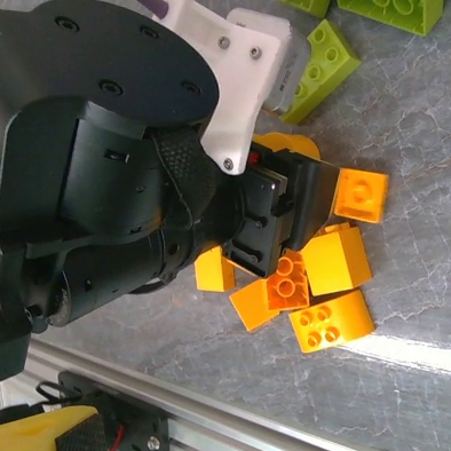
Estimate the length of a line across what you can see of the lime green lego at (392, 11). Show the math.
Physical span: about 5.7 cm
Edge pixels: (349, 11), (442, 11)
Apparent span = 442 - 349 = 93 px
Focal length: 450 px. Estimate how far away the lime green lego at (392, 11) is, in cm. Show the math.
Depth = focal length * physical span / apparent span = 450 * 5.7 / 93 = 27.6 cm
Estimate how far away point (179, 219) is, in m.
0.167
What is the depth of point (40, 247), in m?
0.137
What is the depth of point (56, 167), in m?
0.125
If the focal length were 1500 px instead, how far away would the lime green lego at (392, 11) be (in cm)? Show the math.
Depth = focal length * physical span / apparent span = 1500 * 5.7 / 93 = 91.9 cm
